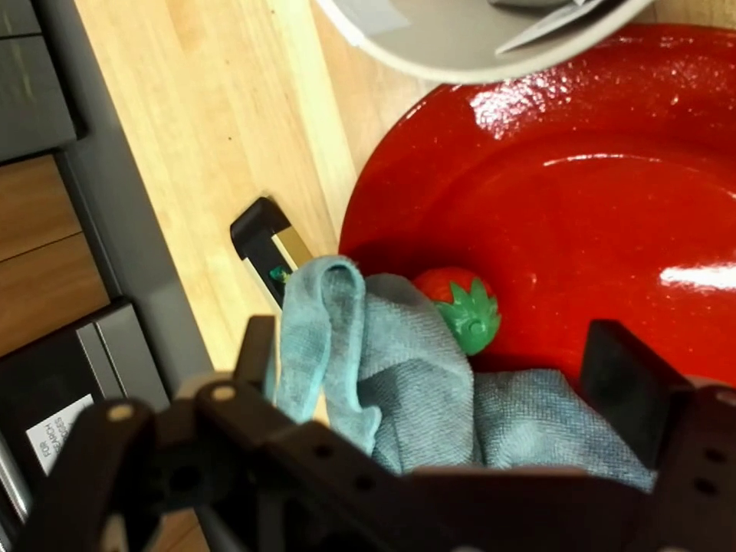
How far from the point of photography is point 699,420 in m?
0.107

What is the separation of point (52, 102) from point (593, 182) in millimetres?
2349

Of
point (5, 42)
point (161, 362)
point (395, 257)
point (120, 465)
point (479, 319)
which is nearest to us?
point (120, 465)

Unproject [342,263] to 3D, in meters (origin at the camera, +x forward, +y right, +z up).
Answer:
(0.232, -0.011, 0.005)

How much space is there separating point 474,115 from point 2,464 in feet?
7.682

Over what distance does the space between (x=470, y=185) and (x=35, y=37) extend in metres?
2.355

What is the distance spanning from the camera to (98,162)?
215.8 centimetres

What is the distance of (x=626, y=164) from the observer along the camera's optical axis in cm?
22.9

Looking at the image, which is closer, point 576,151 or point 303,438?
point 303,438

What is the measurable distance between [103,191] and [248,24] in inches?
85.28

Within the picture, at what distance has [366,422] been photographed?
269 mm

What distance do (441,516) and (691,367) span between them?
0.703 feet

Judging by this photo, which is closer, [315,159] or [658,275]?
[658,275]

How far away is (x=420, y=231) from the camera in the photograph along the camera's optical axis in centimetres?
28.8

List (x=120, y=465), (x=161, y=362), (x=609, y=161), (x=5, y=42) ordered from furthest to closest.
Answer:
1. (x=161, y=362)
2. (x=5, y=42)
3. (x=609, y=161)
4. (x=120, y=465)

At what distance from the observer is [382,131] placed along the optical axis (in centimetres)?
28.6

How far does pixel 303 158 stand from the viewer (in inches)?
12.71

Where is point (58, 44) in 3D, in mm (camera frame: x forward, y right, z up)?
(2011, -1148, 860)

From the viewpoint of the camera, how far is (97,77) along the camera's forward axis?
195.0 centimetres

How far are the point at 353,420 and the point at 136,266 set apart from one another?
7.442ft

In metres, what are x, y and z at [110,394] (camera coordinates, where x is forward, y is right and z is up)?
(2.356, -1.112, -0.513)

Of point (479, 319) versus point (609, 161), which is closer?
point (609, 161)

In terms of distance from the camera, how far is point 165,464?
10.6 cm
